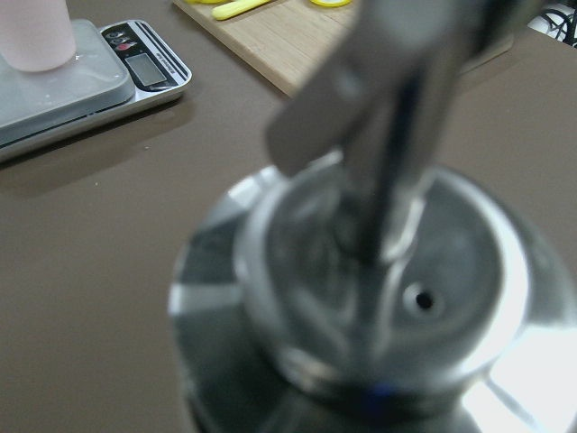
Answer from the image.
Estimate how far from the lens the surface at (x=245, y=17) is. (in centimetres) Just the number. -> 45.9
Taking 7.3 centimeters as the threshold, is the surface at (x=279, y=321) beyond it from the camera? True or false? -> True.
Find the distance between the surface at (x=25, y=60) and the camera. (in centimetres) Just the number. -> 34.2
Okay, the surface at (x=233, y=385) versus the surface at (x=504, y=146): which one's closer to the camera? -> surface at (x=233, y=385)
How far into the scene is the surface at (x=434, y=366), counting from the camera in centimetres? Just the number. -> 9.2
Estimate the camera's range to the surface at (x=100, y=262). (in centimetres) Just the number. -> 28.1
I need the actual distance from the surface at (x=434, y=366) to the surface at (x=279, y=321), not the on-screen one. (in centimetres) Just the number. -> 3.6
